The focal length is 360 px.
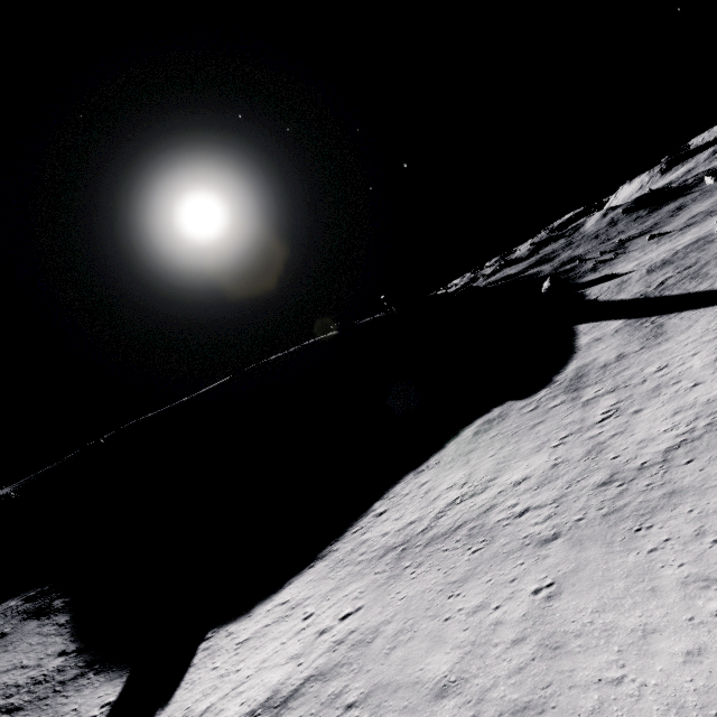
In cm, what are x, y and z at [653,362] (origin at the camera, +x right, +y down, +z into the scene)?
(2109, 28, 2561)

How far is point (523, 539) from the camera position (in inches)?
578

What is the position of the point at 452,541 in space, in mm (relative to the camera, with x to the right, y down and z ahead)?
(4595, 8997, 17609)

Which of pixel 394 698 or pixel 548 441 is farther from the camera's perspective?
pixel 548 441

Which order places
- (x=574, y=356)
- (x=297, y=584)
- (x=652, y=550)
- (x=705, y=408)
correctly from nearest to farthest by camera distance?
(x=652, y=550), (x=705, y=408), (x=297, y=584), (x=574, y=356)

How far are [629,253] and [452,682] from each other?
8667 cm

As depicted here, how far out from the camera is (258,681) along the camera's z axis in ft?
53.5

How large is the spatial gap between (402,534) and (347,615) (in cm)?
571

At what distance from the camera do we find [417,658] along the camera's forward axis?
1198 centimetres

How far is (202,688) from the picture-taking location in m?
18.5

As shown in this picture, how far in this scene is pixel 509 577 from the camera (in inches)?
516

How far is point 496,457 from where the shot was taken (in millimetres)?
23938

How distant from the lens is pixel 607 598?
33.3ft

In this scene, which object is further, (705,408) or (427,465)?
(427,465)

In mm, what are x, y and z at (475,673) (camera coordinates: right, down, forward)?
(3342, 9003, 10234)

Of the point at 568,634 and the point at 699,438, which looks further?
the point at 699,438

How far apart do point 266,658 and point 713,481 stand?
812 inches

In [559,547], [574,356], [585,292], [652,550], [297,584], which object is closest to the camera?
[652,550]

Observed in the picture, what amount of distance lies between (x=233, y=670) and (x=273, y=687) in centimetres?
488

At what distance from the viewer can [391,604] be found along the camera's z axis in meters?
15.8

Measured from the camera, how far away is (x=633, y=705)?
754 centimetres

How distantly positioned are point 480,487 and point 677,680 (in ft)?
45.1

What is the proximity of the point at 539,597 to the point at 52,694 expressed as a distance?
106 feet
